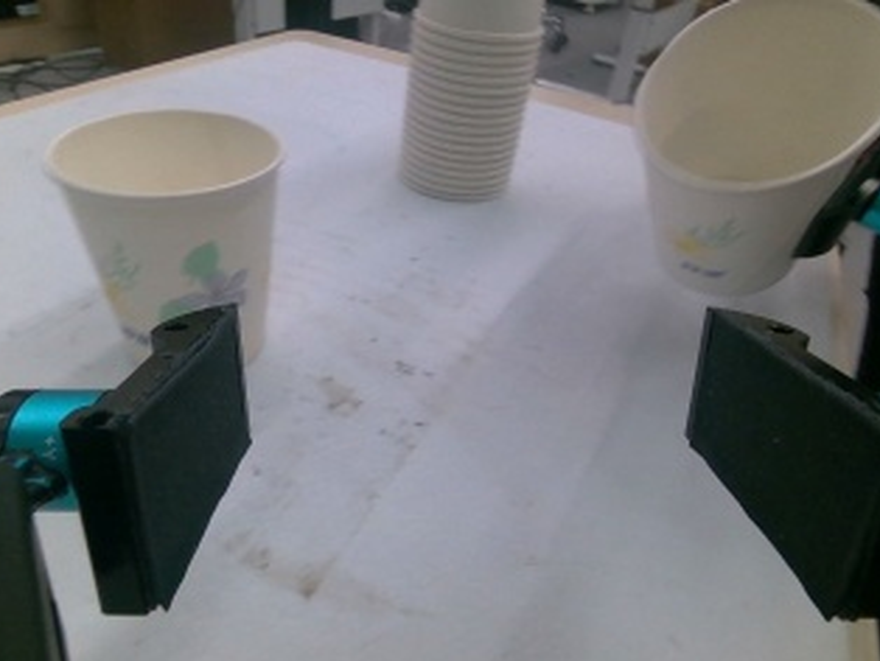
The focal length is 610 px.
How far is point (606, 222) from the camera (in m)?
0.368
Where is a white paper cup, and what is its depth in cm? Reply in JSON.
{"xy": [163, 175], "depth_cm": 22.6}
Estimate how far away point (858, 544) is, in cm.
6.9
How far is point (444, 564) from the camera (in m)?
0.181
